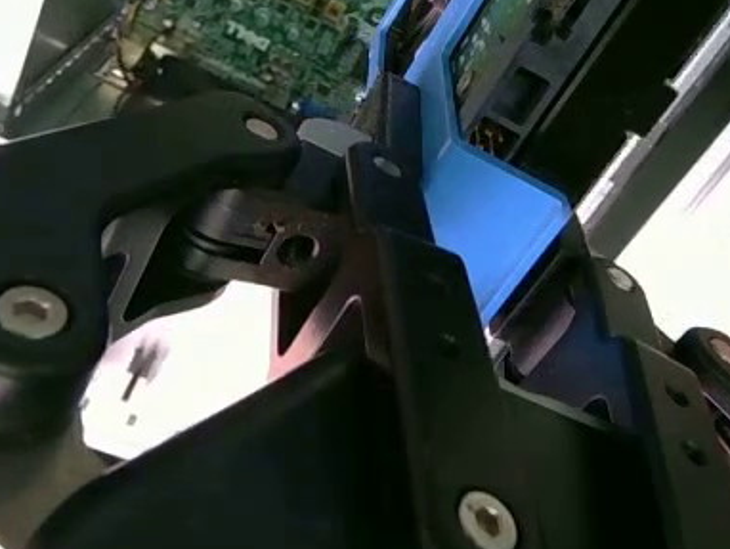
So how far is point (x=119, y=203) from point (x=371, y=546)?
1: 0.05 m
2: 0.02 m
1

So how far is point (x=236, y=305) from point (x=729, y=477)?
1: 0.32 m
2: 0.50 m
2

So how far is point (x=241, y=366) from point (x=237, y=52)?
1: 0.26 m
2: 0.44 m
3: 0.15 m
1

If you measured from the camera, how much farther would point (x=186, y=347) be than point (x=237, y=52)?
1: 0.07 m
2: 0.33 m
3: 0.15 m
3

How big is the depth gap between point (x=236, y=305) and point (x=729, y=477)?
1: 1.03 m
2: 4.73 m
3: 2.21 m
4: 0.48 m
4

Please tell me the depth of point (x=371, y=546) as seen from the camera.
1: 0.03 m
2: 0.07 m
2

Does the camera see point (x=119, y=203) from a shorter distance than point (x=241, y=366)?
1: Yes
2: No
1

